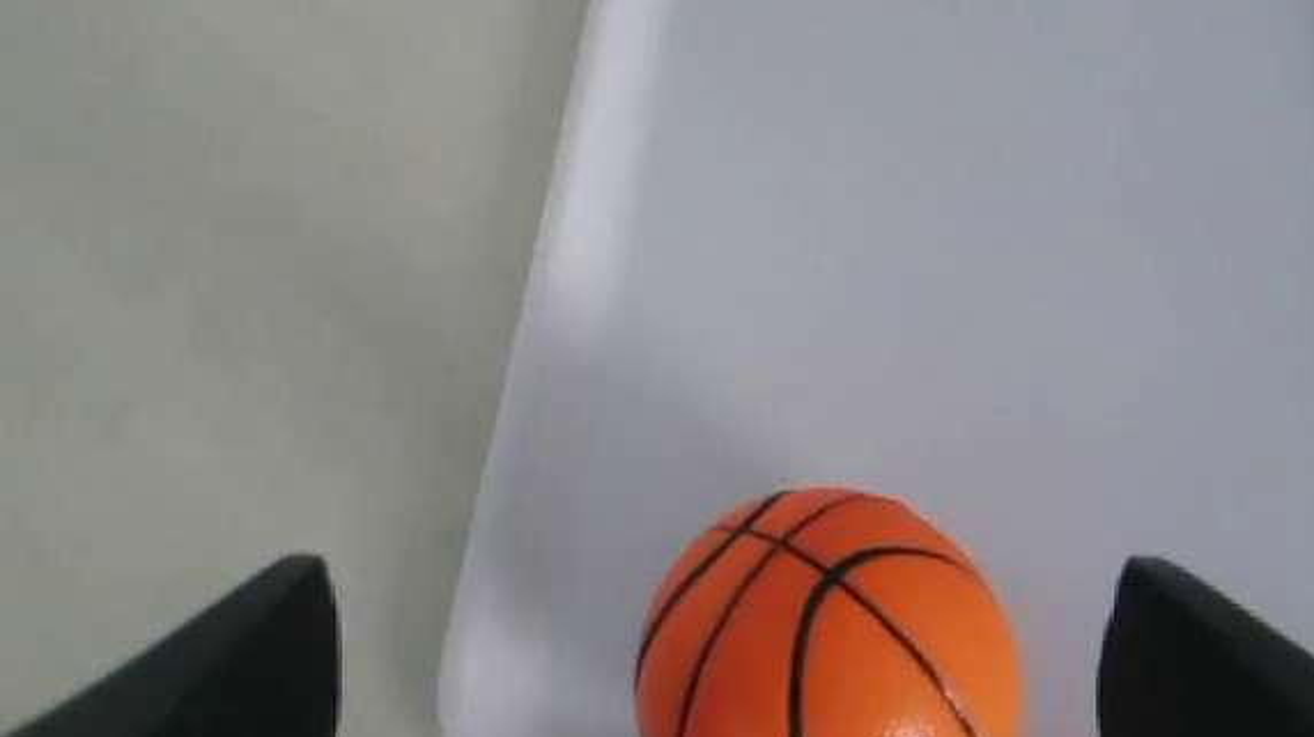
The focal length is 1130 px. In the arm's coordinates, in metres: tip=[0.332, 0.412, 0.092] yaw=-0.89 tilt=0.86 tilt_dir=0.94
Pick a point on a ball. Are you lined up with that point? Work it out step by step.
Ball: pixel (828, 689)
Spot straight below the gripper: (788, 688)
Error right in the image ~ 0.005 m
Error up in the image ~ 0.000 m
Image right, in the arm's axes = (cos(yaw), sin(yaw)) = (cos(-0.89), sin(-0.89)) = (0.629, -0.777)
Image up, in the arm's axes = (-sin(yaw), cos(yaw)) = (0.777, 0.629)
Move = error right * image right + error up * image up = 0.005 * (0.629, -0.777) + 0.000 * (0.777, 0.629) = (0.003, -0.004) m
New position = tip + move = (0.332, 0.412) + (0.003, -0.004) = (0.335, 0.408) m
Distance to move = sqrt(0.003**2 + (-0.004)**2) = 0.005 m
Lined up (within 0.02 m)? 0.005 < 0.02, so yes
